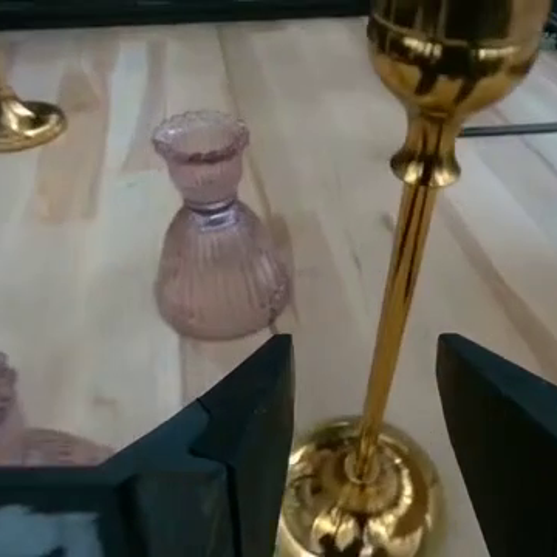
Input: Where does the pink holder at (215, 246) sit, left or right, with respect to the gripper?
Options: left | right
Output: left
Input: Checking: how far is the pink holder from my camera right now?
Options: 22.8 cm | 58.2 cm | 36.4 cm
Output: 22.8 cm
